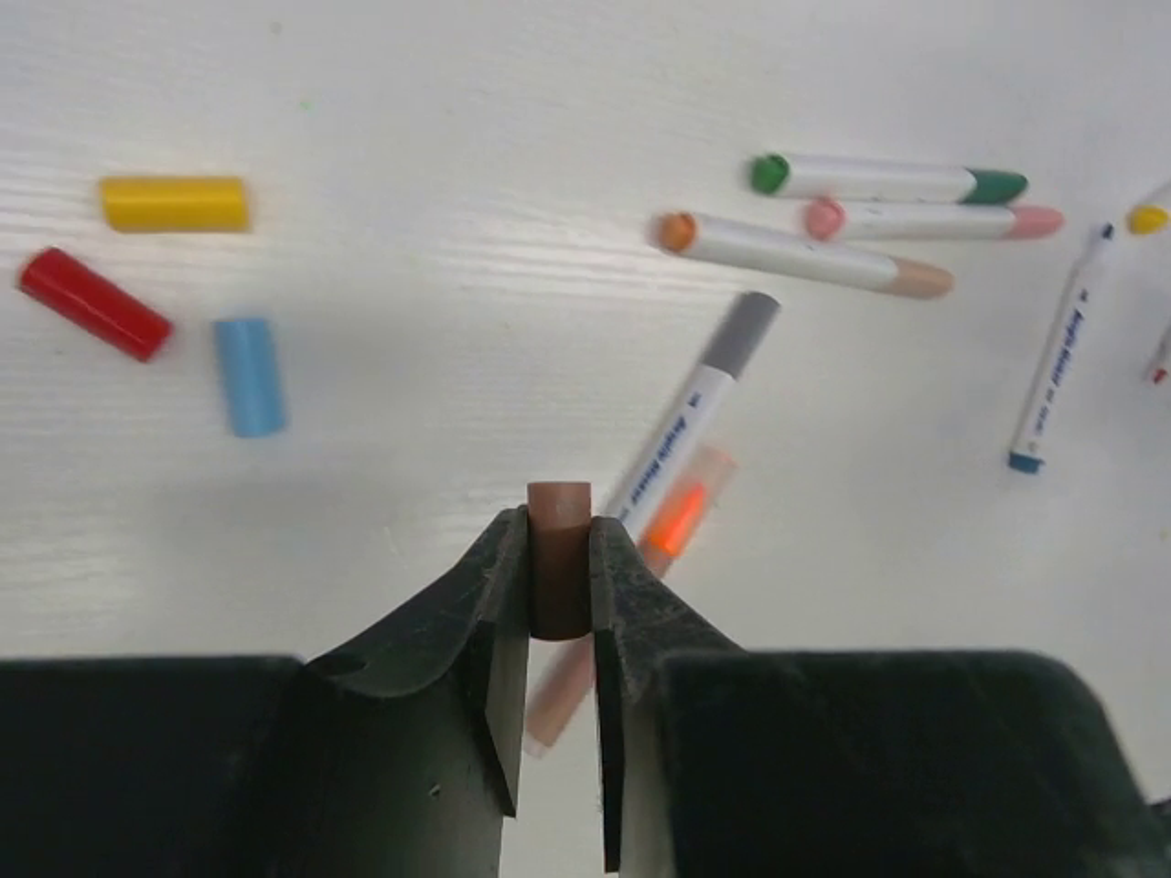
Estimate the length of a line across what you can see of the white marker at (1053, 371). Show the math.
True span ≈ 11.0 cm
Edge pixels: (1022, 470), (1100, 230)
Span in pixels = √((1100 - 1022)² + (470 - 230)²) = 252 px
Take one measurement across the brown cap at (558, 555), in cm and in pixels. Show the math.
True span ≈ 2.9 cm
Edge pixels: (558, 483), (558, 639)
Span in pixels = 639 - 483 = 156 px
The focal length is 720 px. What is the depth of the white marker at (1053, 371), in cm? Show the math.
Depth = focal length · true span / span in pixels = 720 · 11.0 / 252 = 31.4 cm
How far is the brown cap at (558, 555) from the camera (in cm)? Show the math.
Depth = focal length · true span / span in pixels = 720 · 2.9 / 156 = 13.4 cm
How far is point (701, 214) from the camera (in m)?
0.230
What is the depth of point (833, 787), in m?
0.030
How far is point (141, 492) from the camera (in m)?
0.182
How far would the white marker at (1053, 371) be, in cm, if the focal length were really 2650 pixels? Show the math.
Depth = focal length · true span / span in pixels = 2650 · 11.0 / 252 = 115.7 cm
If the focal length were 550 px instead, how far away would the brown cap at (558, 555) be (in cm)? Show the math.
Depth = focal length · true span / span in pixels = 550 · 2.9 / 156 = 10.2 cm
